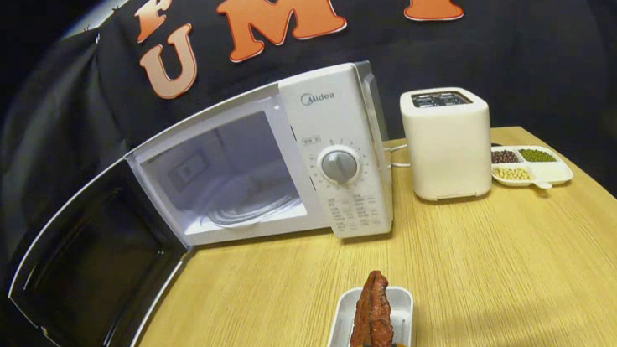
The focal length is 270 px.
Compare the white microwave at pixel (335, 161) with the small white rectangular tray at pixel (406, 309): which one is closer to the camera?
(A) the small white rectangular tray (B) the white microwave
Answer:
A
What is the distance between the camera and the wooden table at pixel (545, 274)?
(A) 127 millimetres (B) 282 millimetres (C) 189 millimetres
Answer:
C
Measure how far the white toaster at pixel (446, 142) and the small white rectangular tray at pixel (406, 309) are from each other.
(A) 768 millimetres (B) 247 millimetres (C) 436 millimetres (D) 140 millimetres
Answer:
B
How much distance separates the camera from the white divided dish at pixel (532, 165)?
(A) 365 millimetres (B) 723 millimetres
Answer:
A
